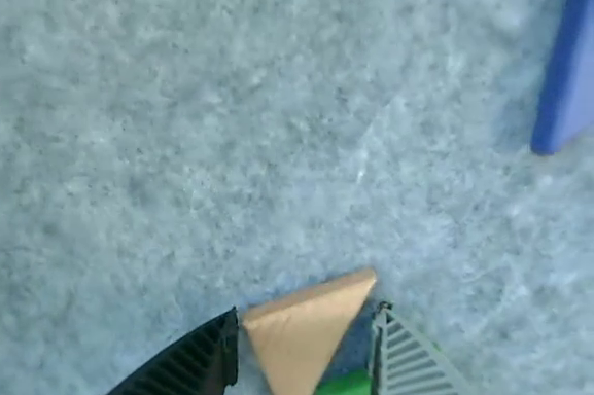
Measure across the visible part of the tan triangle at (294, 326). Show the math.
True span ≈ 2.2 cm
Edge pixels: (258, 306), (336, 349)
Apparent span = √((336 − 258)² + (349 − 306)²) = 89 px
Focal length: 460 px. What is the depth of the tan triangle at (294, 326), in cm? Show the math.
Distance from the camera = focal length × true span ÷ apparent span = 460 × 2.2 ÷ 89 = 11.4 cm
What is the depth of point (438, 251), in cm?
11.3
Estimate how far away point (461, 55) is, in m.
0.098
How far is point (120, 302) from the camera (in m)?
0.124
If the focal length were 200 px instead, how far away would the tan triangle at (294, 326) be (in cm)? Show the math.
Distance from the camera = focal length × true span ÷ apparent span = 200 × 2.2 ÷ 89 = 4.9 cm
